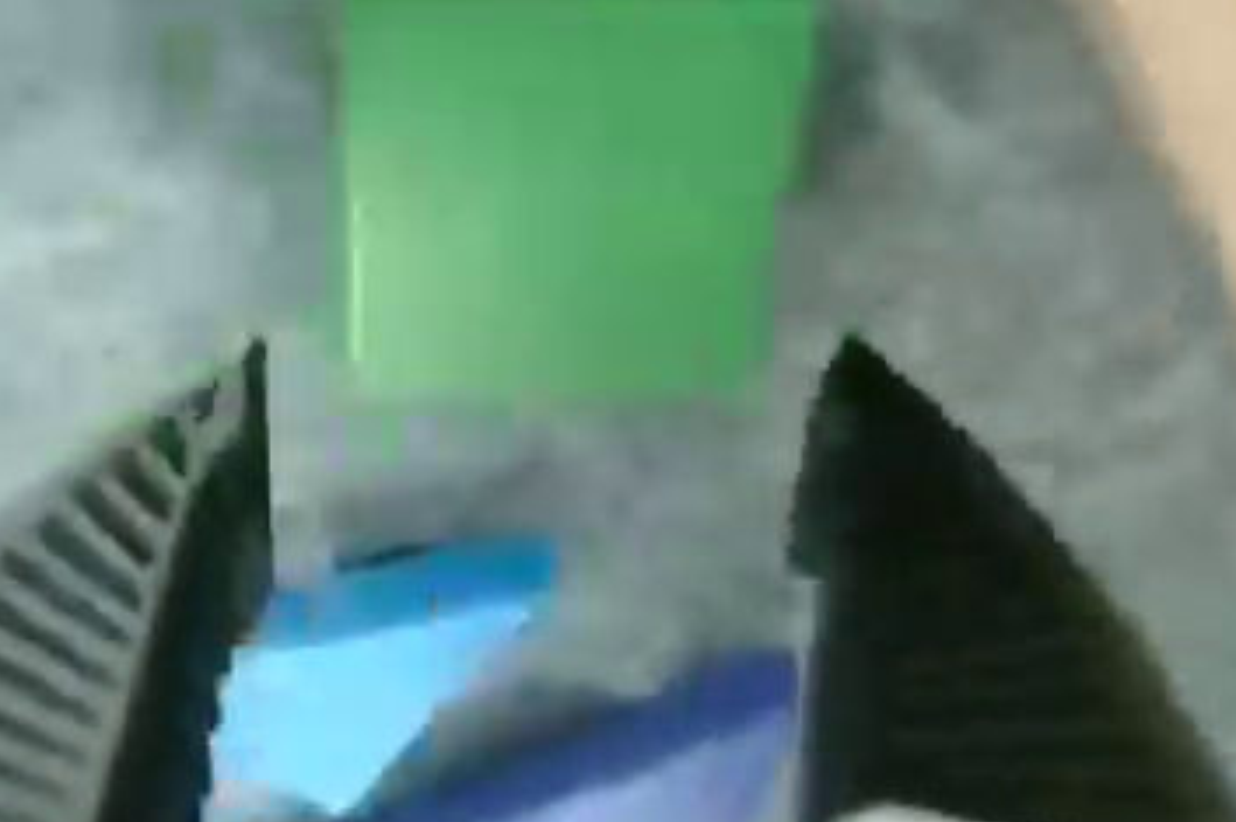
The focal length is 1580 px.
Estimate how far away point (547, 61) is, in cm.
12.1
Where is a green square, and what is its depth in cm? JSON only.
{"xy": [575, 176], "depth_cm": 12.4}
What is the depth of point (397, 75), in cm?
12.2
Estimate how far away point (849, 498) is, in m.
0.108
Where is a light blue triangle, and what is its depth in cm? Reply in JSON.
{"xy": [372, 666], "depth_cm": 14.3}
